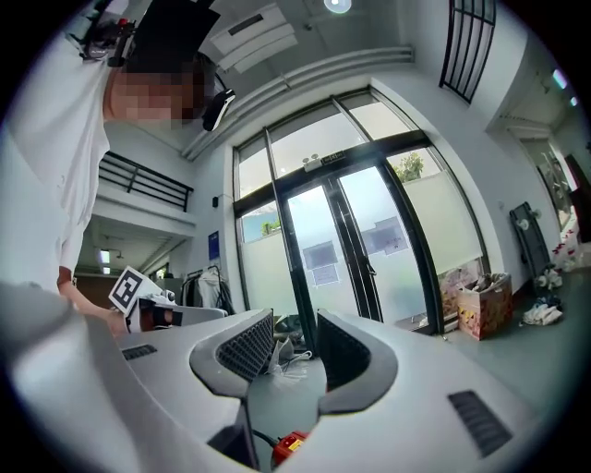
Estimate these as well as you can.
Prompt: Who is nearer to the camera, pixel (262, 235) or pixel (214, 291)?
Response: Pixel (214, 291).

Prompt: Not the pixel distance, the real one: how far is pixel (262, 235) from pixel (241, 143) (m)?
Response: About 2.38 meters.

Prompt: Depth ordering question: pixel (320, 139) in front of pixel (416, 257) relative to the camera? Write 1 for yes and 0 for no.
Response: 0

Prompt: Which one's further back, pixel (247, 188) or pixel (323, 211)?
Response: Pixel (247, 188).

Prompt: Camera distance of pixel (241, 143) (m)?
Response: About 2.79 meters.

